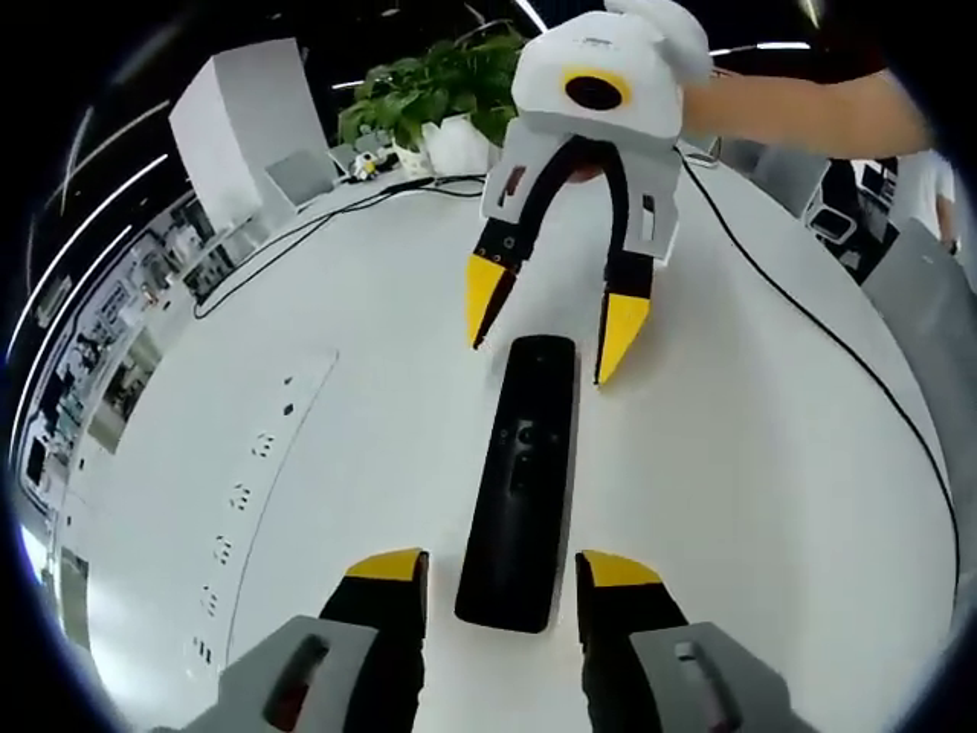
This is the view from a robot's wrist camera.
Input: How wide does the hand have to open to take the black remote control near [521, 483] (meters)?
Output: 0.040 meters
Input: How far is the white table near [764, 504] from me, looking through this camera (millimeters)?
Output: 119 millimeters
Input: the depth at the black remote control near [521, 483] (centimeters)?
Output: 13.8 centimeters
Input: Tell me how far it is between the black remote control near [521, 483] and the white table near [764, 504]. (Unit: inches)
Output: 5.1 inches
